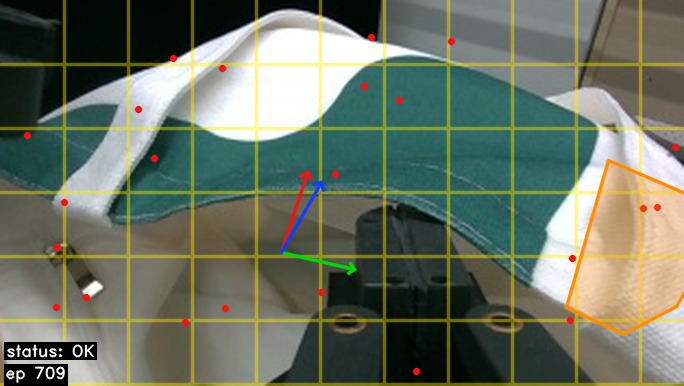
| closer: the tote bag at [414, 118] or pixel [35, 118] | pixel [35, 118] |
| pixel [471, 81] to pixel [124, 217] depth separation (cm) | 4.4 |
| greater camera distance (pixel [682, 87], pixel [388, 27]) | pixel [388, 27] |
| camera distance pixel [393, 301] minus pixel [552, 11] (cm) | -122.0 |
